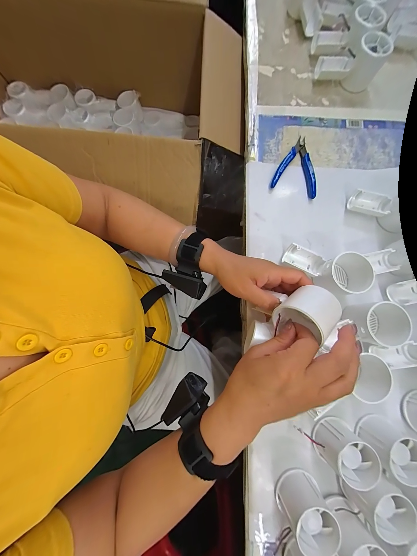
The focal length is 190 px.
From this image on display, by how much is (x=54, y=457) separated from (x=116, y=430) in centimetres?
5.8

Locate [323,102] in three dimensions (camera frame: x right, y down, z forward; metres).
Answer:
(0.230, -0.349, 0.383)

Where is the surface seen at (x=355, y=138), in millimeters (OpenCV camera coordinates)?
(282, -268, 369)

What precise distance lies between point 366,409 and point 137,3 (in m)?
0.857

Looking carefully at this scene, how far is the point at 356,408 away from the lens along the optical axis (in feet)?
0.944

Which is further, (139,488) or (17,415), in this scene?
(139,488)

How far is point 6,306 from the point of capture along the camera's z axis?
0.139 m

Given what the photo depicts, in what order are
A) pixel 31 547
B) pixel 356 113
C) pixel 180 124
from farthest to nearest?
pixel 180 124 > pixel 356 113 > pixel 31 547

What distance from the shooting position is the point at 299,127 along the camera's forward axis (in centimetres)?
36.5

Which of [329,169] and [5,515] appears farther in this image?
[329,169]

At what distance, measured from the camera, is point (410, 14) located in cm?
39.1

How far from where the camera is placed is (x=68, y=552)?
166 millimetres

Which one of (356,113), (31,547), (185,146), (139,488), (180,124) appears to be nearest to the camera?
(31,547)

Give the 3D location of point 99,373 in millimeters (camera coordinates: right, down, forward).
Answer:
(-107, 94, 189)

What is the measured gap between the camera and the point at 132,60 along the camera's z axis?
1.767 ft

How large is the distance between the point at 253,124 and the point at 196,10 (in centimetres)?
29.2

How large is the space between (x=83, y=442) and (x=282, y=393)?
183 millimetres

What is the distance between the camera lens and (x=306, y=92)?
38.1cm

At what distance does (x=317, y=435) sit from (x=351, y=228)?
1.074 ft

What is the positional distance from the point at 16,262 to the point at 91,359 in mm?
103

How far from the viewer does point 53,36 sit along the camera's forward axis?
1.621 feet

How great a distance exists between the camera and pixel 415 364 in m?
0.271

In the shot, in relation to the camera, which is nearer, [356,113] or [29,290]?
[29,290]
